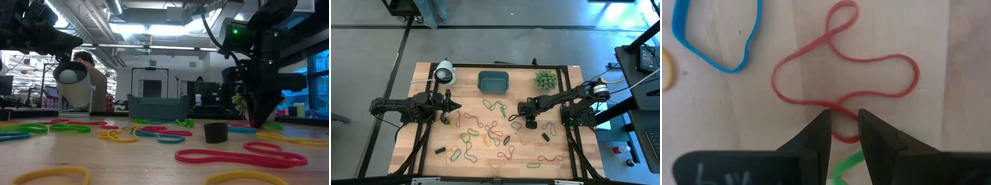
Next: the spot at pixel column 806, row 133 or the spot at pixel column 833, row 115, which is closer to the camera? Answer in a sentence. Answer: It's the spot at pixel column 806, row 133.
Give the depth of the spot at pixel column 902, row 85 relative to the camera. A rough figure will do. Tell me briefly. Answer: Looks like 11 centimetres.
How much distance separates the camera from the spot at pixel column 800, row 42? A rough figure will do. Answer in a sentence. Answer: I'd estimate 10 centimetres.
Distance of the spot at pixel column 849, row 174 from the lens? A rough figure will do. Tell me briefly. Answer: Depth: 12 centimetres.
Quick one: depth of the spot at pixel column 696, row 137? A rough figure will do. Answer in a sentence. Answer: It's roughly 11 centimetres from the lens.
I'd like to know the distance between the spot at pixel column 833, row 115 and the spot at pixel column 806, row 133. A rough figure will do. Tell me briefly. Answer: Estimated: 4 centimetres.
Depth of the spot at pixel column 844, row 105 from the viewer? A rough figure will do. Tell me briefly. Answer: Somewhere near 11 centimetres.
